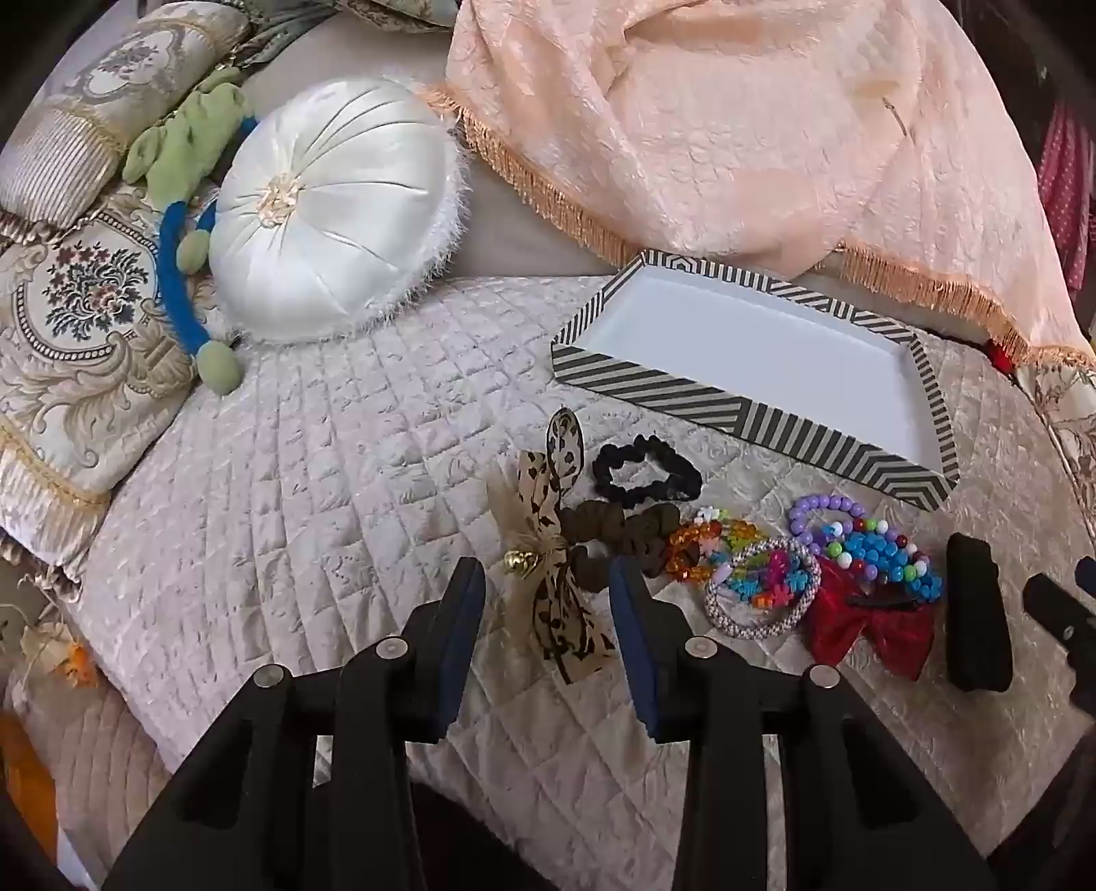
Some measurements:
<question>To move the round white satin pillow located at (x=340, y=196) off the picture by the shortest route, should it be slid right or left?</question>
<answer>left</answer>
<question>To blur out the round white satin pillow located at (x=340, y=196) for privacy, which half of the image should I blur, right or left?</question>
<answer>left</answer>
